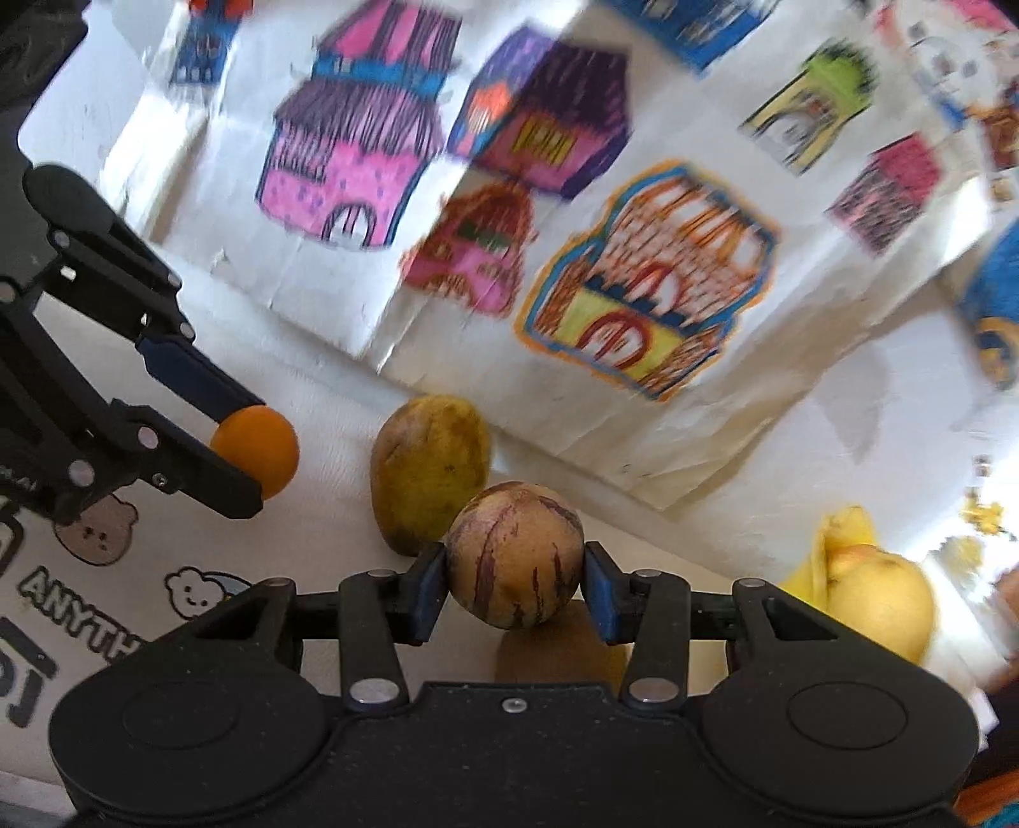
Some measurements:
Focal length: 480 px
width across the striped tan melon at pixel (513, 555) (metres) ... 0.038
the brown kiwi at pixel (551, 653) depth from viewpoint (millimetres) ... 157
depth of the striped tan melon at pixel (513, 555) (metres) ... 0.123
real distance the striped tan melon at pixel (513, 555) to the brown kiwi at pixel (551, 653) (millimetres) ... 59
